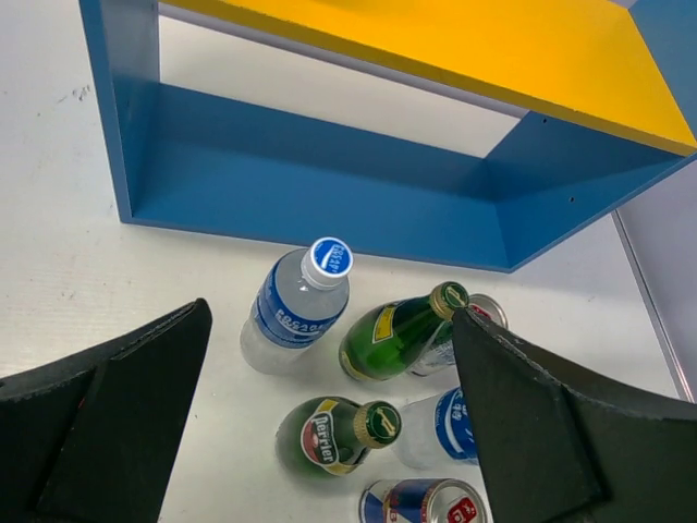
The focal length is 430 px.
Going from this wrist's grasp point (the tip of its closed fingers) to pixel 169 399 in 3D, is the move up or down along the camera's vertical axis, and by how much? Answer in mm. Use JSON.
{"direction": "down", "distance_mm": 20}

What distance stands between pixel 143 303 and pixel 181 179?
5.91 inches

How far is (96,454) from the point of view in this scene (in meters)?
0.09

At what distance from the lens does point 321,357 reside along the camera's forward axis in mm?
460

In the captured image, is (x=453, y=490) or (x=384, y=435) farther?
(x=453, y=490)

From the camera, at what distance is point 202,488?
0.37 metres

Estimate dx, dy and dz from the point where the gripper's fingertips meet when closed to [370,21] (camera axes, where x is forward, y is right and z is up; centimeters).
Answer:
(13.8, 2.2, 18.2)

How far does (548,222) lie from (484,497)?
33.7cm

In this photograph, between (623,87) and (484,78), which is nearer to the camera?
(484,78)

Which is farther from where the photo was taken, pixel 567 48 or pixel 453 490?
pixel 567 48

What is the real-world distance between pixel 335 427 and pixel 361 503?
0.16m

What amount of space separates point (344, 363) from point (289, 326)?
0.494ft

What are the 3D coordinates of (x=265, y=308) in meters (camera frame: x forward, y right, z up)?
(0.324, -0.062, -0.034)

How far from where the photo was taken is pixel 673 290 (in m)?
0.73

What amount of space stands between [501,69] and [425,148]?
1.099ft

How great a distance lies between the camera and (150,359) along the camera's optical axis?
10.7cm

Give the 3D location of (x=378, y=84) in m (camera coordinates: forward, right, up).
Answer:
(0.687, 0.051, 0.291)

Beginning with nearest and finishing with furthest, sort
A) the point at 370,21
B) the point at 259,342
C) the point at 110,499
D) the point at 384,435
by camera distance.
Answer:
the point at 110,499 → the point at 384,435 → the point at 370,21 → the point at 259,342

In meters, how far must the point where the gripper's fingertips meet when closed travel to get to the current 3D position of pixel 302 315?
0.15

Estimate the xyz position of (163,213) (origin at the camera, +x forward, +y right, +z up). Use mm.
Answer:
(455, -196, 55)

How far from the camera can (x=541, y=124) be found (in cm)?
57.1

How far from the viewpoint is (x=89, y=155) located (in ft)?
1.52

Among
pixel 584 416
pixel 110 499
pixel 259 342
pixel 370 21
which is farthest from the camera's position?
pixel 259 342

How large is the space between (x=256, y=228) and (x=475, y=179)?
361 mm

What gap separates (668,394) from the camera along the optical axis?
0.62 metres

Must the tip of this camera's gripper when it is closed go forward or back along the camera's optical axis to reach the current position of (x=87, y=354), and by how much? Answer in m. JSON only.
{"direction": "back", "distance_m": 0.053}

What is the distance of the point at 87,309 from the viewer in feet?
1.30
